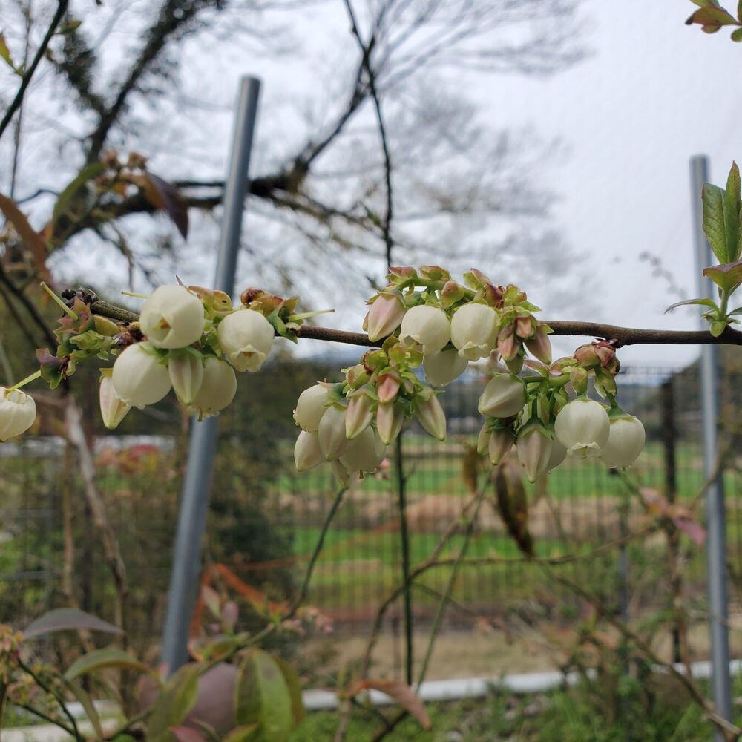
How far into the scene is the red-tinged leaf at pixel x=68, y=622, counting from the camera? Answer in millimetres. Roughly is fine.
Answer: 438 millimeters, roughly.
